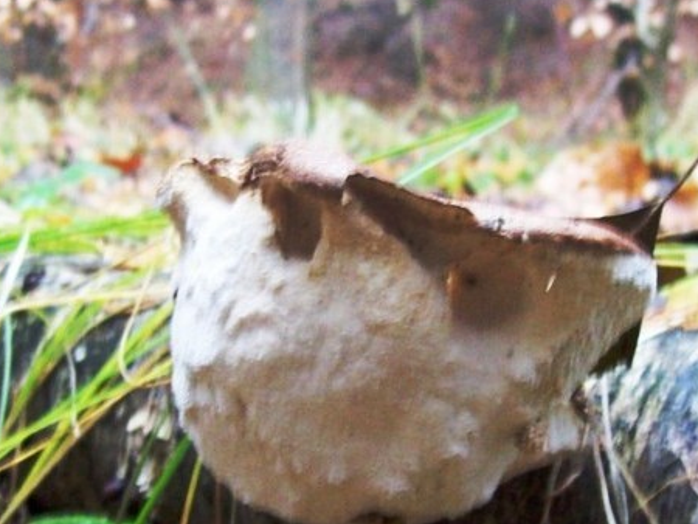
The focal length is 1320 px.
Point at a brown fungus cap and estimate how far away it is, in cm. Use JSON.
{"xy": [383, 334], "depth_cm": 29.6}
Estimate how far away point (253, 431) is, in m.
0.313
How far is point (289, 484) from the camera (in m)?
0.315
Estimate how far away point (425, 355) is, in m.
0.298
